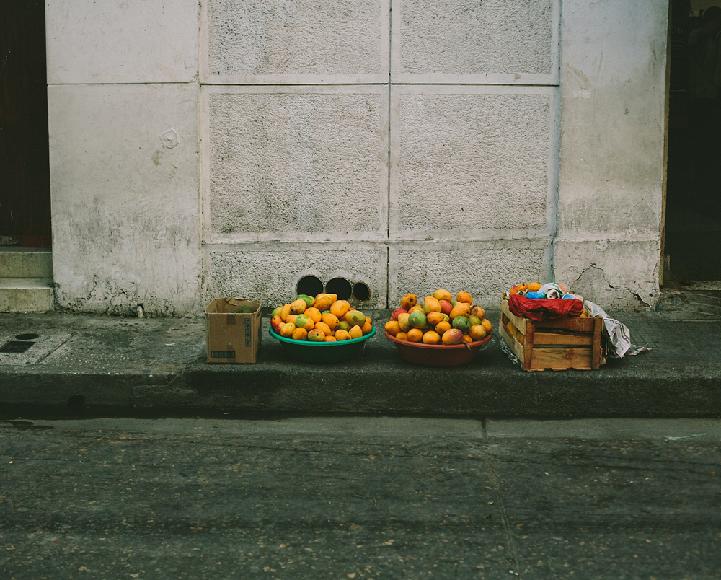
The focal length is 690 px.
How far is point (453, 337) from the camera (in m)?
4.676
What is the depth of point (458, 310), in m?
4.871
